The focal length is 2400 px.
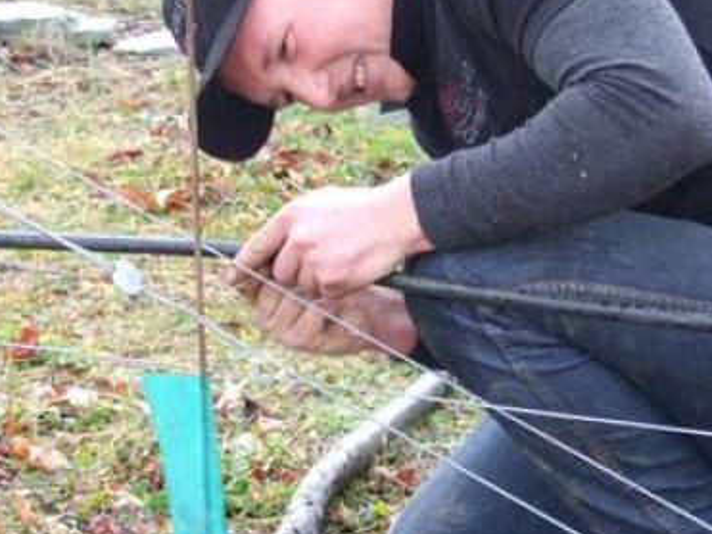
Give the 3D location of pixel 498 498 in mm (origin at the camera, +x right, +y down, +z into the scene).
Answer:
(221, 360, 3725)

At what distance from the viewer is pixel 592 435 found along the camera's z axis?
10.8ft

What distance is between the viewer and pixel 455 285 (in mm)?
3172

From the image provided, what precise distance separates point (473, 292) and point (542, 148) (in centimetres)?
26

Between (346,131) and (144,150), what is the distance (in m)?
0.55

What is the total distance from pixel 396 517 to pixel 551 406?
0.81 meters

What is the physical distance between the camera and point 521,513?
372 cm

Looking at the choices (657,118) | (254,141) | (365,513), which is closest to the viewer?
(657,118)

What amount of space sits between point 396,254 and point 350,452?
1291mm

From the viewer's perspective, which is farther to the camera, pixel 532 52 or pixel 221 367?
pixel 221 367

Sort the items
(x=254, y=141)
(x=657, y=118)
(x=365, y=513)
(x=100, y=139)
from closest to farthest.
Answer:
1. (x=657, y=118)
2. (x=254, y=141)
3. (x=365, y=513)
4. (x=100, y=139)

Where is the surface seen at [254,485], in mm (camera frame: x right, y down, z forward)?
(-186, 400, 4403)

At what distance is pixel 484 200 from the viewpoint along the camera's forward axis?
9.99 feet

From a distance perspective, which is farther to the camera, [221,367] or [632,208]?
[221,367]

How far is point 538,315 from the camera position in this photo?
10.5 feet

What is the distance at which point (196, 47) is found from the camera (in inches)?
128

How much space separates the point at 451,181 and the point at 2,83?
14.5ft

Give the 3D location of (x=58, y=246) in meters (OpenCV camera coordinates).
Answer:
(-0.41, -0.03, 3.30)

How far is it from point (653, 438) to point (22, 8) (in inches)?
191

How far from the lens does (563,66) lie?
2.97 meters

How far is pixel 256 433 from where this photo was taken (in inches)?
183

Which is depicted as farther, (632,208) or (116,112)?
(116,112)

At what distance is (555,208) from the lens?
9.94ft
